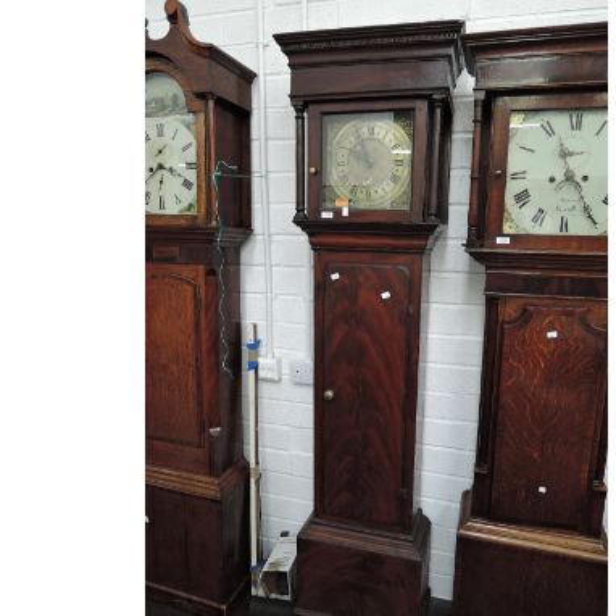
> Can I get the width of the figured mahogany panel at x=366, y=391?
Options: 0.55 meters | 0.28 meters
0.28 meters
> What's the overall length of the figured mahogany panel at x=366, y=391?
Options: 0.47 meters | 1.53 meters | 2.76 meters | 0.85 meters
0.85 meters
> I'd like the distance from the camera to the figured mahogany panel at x=366, y=391.
Options: 1.12 meters | 0.68 meters | 1.86 meters | 0.41 meters
1.86 meters
